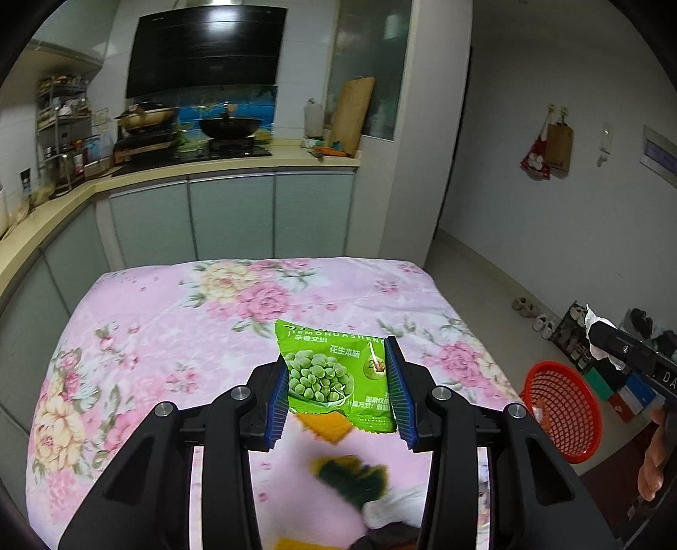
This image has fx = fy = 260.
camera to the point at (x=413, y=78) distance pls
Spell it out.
Seventy-one centimetres.

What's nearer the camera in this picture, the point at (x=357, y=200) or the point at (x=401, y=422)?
The point at (x=401, y=422).

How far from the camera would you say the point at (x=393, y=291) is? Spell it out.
Forty-four centimetres.

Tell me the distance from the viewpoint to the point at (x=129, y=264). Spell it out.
Eighty-nine centimetres.

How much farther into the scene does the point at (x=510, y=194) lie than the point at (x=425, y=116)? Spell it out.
Eighty-eight centimetres.

